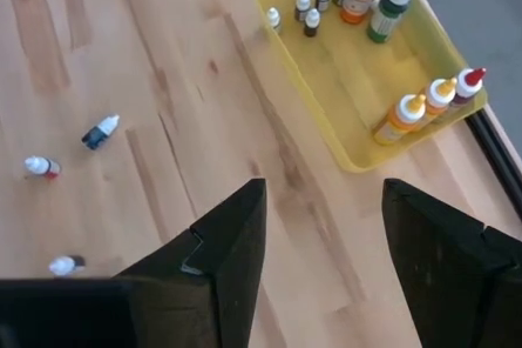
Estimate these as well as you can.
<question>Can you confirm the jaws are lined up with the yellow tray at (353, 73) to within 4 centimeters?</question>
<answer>no</answer>
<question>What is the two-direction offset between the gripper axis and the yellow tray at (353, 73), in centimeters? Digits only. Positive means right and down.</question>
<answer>+6.6, +4.9</answer>
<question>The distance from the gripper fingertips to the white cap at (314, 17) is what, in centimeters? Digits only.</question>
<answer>40.7</answer>
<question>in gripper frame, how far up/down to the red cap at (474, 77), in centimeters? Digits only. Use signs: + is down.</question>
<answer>+3.0</answer>
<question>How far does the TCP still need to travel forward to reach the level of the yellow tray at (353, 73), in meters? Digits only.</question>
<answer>0.406</answer>
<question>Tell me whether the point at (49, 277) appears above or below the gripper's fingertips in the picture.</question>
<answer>below</answer>
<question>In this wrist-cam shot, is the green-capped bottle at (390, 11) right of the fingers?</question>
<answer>yes</answer>
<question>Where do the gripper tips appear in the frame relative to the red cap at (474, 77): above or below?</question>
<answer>below</answer>
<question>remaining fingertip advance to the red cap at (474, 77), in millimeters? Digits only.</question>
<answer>301</answer>
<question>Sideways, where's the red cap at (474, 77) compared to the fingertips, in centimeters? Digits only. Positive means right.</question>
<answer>+17.8</answer>
